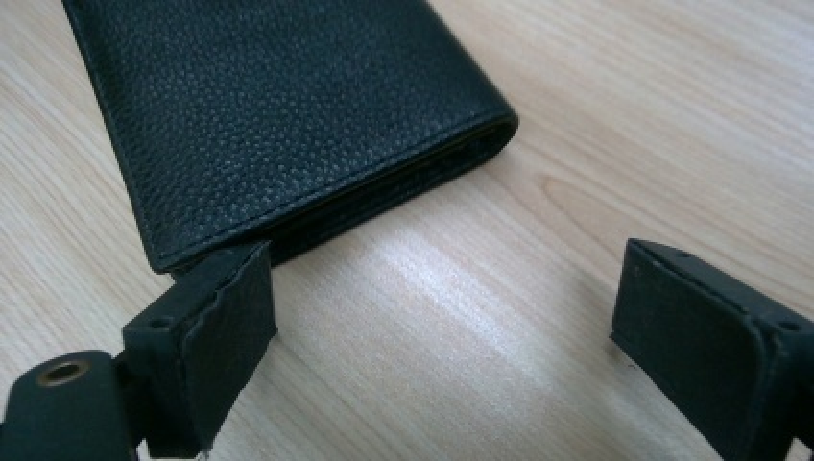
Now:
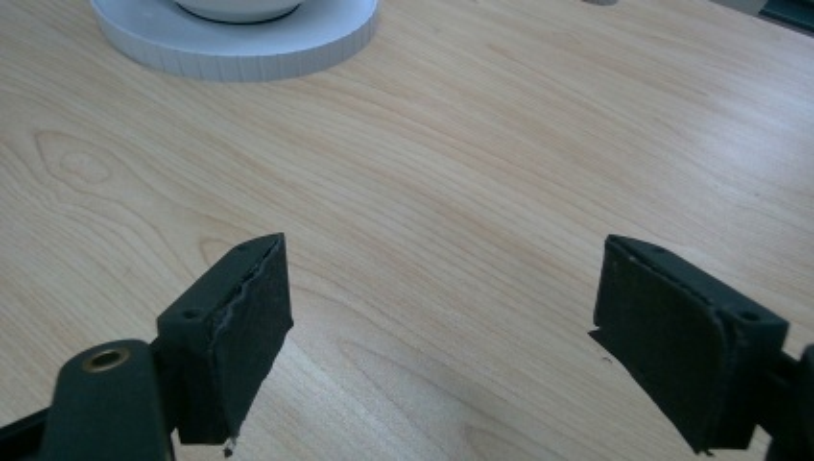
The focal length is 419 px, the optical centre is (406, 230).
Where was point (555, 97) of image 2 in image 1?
out of view
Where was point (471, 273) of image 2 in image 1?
[563, 28]
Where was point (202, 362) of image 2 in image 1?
on the gripper
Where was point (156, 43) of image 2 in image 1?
out of view
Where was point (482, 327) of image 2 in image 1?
[571, 83]
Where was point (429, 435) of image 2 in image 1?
[497, 180]
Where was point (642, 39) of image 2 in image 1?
out of view
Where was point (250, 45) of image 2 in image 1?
out of view
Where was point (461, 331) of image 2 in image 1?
[545, 85]
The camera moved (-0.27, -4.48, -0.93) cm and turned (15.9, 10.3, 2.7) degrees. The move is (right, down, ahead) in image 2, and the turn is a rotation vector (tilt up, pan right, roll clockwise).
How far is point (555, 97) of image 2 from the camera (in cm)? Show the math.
Match in image 1: out of view, so can't triangulate
Depth ~ 25.2 cm
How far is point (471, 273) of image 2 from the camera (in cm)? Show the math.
Match in image 1: (563, 28)
Lens distortion: small
Corrected for the turn = (563, 28) rotated by (-15.9, -10.3, -2.7) degrees = (466, 159)
Parallax in y = 159 - 273 = -114 px
Pixels from centre = 159 - 230 = -71 px
Depth = (focal length * move down - pixels from centre * move ahead) / parallax = (419 * (-4.48) - (-71) * (-0.93)) / (-114) = (-1877.12 - 66.03) / (-114) = -1943.15 / (-114) = 17.0 cm
